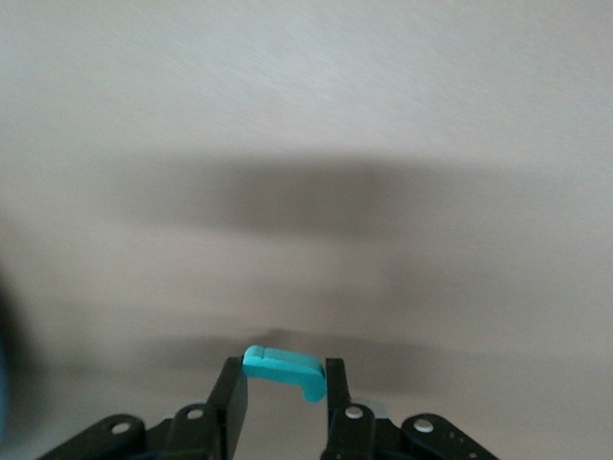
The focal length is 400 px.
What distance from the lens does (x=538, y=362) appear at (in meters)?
0.180

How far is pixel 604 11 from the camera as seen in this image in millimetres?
145

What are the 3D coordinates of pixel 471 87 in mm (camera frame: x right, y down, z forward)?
(64, -55, 153)

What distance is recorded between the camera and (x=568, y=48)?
149 mm

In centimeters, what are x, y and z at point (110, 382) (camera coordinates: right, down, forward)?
(-9.3, 7.2, 18.9)

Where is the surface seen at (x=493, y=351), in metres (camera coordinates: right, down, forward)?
(0.085, 0.055, 0.180)

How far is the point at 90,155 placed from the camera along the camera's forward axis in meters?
0.164

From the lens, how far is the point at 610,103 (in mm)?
153

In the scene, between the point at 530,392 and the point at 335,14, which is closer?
the point at 335,14

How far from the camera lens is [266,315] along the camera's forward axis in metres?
0.179

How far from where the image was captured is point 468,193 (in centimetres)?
16.3

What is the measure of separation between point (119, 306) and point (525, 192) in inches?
7.14

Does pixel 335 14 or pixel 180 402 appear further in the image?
pixel 180 402

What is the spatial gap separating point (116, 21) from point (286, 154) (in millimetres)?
82

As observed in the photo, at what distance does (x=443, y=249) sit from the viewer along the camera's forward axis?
169 mm

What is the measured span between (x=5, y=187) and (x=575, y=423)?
27.7 centimetres

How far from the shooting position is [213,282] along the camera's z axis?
176 mm

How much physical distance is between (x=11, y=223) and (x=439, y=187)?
0.598 feet

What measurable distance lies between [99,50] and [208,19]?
0.044 metres

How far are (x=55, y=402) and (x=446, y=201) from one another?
8.00 inches

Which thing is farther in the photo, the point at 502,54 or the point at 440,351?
the point at 440,351
